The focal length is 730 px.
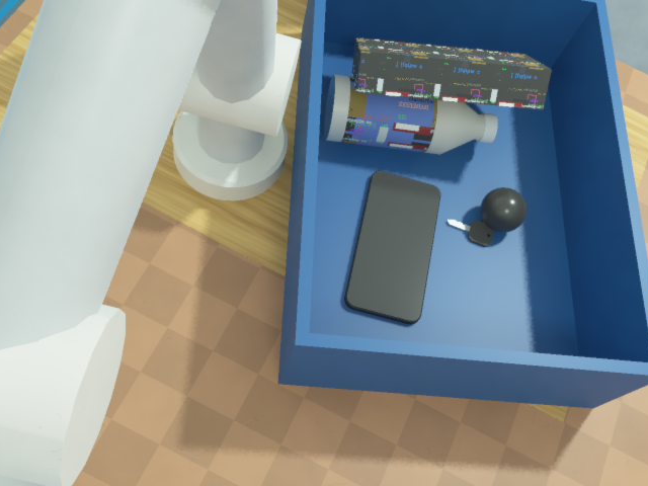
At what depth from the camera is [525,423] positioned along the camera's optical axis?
0.671 meters

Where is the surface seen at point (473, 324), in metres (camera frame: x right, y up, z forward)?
(0.144, -0.078, 0.700)

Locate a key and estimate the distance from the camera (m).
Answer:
(475,232), 0.739 m

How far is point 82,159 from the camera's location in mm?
289

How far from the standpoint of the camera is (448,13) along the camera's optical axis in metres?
0.768

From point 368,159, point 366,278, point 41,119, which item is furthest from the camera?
point 368,159

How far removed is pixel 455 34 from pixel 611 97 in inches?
7.41

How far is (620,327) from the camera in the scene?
63.7 cm

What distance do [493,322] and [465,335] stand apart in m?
0.033

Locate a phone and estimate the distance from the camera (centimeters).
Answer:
[394,248], 71.1 centimeters

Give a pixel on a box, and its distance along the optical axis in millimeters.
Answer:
[449, 74], 676 millimeters

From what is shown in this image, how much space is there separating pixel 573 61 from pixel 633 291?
0.939 feet

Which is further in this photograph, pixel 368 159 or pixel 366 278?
pixel 368 159

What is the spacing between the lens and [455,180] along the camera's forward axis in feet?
2.512

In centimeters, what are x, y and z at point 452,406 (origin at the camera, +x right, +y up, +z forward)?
(11.7, -15.0, 66.6)

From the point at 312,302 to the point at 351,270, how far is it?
49mm

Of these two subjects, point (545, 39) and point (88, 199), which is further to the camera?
point (545, 39)

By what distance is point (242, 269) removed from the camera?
688 mm

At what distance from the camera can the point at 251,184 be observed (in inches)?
27.25

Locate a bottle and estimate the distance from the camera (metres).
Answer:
(401,120), 0.716 metres

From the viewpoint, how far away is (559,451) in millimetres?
665
